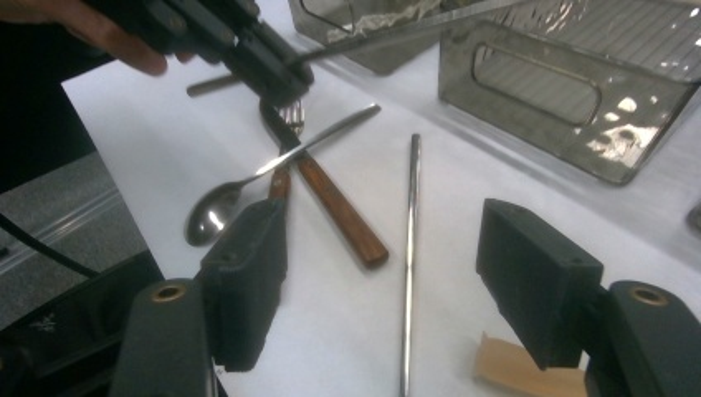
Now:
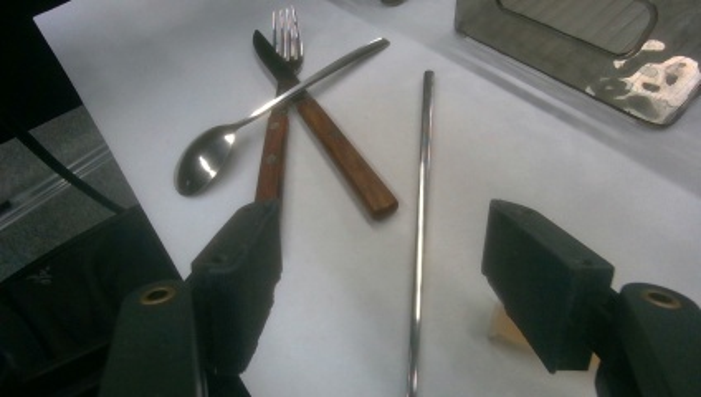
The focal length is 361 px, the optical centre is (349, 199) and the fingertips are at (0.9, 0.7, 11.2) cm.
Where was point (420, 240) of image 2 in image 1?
[409, 288]
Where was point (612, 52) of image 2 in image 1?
[571, 121]
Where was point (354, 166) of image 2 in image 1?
[349, 220]
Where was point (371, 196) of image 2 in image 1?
[364, 247]
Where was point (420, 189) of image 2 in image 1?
[409, 240]
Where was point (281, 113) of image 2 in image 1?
[284, 171]
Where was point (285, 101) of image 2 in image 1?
[287, 160]
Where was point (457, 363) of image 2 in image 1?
out of view
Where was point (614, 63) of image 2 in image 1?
[574, 131]
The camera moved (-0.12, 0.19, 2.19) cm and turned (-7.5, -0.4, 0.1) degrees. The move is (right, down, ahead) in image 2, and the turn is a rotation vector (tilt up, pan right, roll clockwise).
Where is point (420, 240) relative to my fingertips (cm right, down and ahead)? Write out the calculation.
Match in image 1: (409, 288)
Lens distortion: small
Without the rotation = (409, 288) rotated by (7.5, 0.4, -0.1) degrees = (410, 239)
Shift in x = 410 − 420 = -10 px
Pixels from centre = 410 − 349 = 61 px
Depth = (focal length × move right − pixels from centre × move ahead) / shift = (361 × (-0.12) − 61 × 2.19) / (-10) = (-43.32 − 133.59) / (-10) = -176.91 / (-10) = 17.7 cm
Right of the camera = (x − centre x) × depth / focal length = (420 − 349) × 17.7 / 361 = 3.5 cm
Down from the camera = (y − centre y) × depth / focal length = (240 − 199) × 17.7 / 361 = 2.0 cm
Offset = (right, down, depth) − fingertips = (3.5, 2.0, 17.7) − (0.9, 0.7, 11.2) = (2.6, 1.3, 6.5) cm
Would closing now pinch that exact spot? no
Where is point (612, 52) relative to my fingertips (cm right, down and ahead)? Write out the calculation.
Match in image 1: (571, 121)
Lens distortion: small
Without the rotation = (571, 121) rotated by (7.5, 0.4, -0.1) degrees = (583, 69)
Shift in x = 583 − 612 = -29 px
Pixels from centre = 583 − 349 = 234 px
Depth = (focal length × move right − pixels from centre × move ahead) / shift = (361 × (-0.12) − 234 × 2.19) / (-29) = (-43.32 − 512.46) / (-29) = -555.78 / (-29) = 19.2 cm
Right of the camera ≈ 14.2 cm
Down from the camera ≈ -7.9 cm
Offset = (right, down, depth) − fingertips = (14.2, -7.9, 19.2) − (0.9, 0.7, 11.2) = (13.3, -8.6, 8.0) cm
Would closing now pinch that exact spot? no
